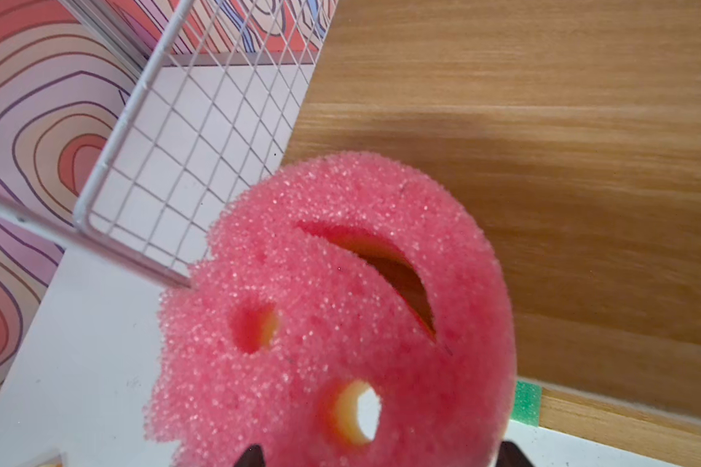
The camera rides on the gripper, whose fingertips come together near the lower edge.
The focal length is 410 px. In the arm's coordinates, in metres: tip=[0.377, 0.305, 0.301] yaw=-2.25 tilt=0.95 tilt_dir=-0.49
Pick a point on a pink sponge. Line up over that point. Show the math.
Pink sponge: pixel (292, 325)
Going straight down, the gripper lands at: (384, 465)
Offset right in the picture ≈ -0.026 m
Offset up in the picture ≈ 0.033 m
Picture right, in the arm's axes = (cos(yaw), sin(yaw)) = (cos(-2.25), sin(-2.25)) = (-0.628, -0.778)
Picture up, in the arm's axes = (-sin(yaw), cos(yaw)) = (0.778, -0.628)
Move = offset right × picture right + offset up × picture up = -0.026 × (-0.628, -0.778) + 0.033 × (0.778, -0.628) = (0.042, 0.000) m
Goal = tip + move = (0.377, 0.305) + (0.042, 0.000) = (0.419, 0.305) m
Distance to move = √(0.042² + 0.000²) = 0.042 m
Lined up to begin with (within 0.02 m)? 0.042 ≥ 0.02, so no
